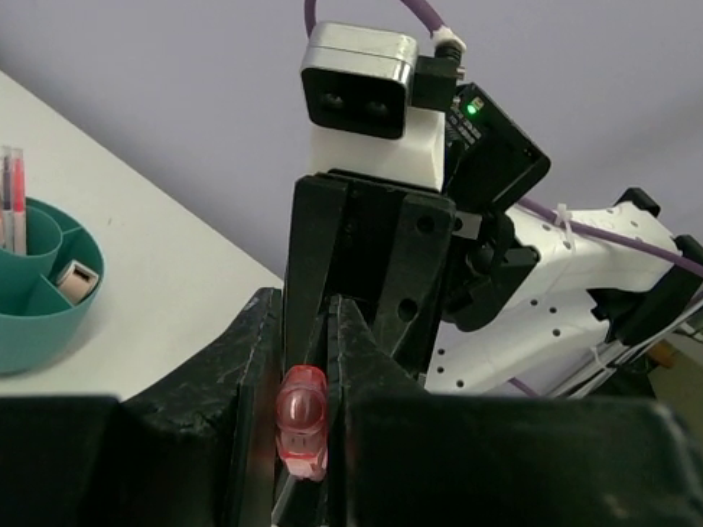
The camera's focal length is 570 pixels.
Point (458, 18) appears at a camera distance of 0.657 m.
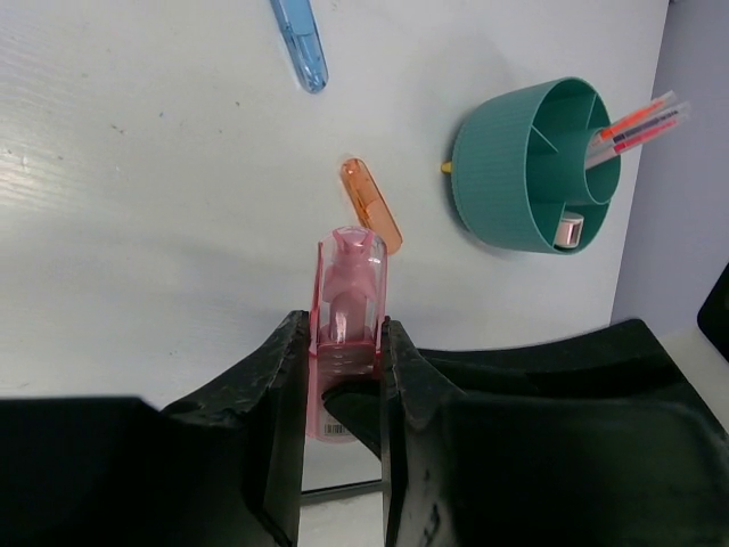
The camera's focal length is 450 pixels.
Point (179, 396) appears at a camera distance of 0.294 m.
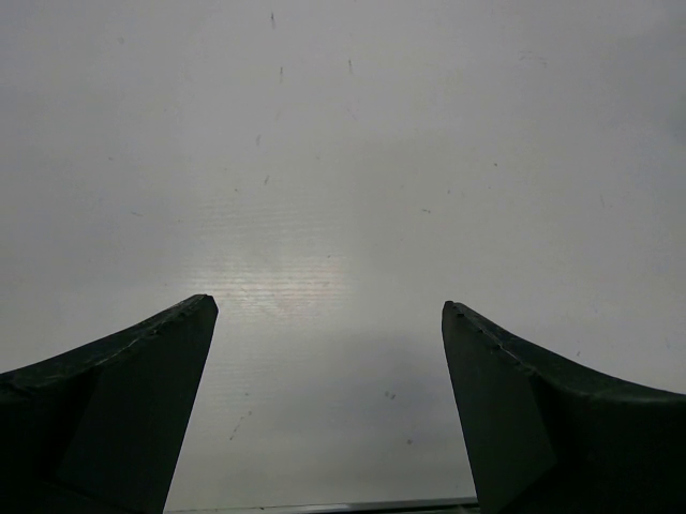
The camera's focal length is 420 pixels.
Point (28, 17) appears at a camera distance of 0.387 m.
